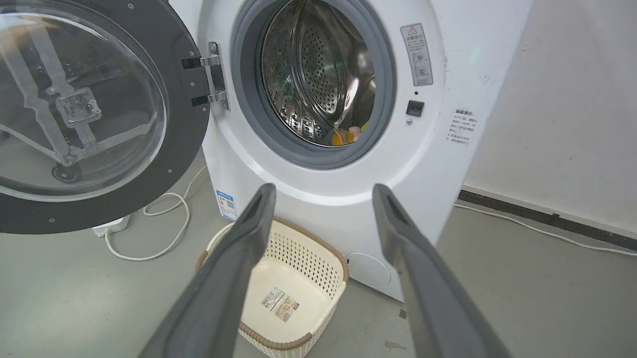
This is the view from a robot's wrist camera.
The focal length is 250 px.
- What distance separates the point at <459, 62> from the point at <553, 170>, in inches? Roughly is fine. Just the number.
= 28
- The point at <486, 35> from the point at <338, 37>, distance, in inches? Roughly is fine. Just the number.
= 21
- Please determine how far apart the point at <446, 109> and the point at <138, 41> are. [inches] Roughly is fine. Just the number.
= 19
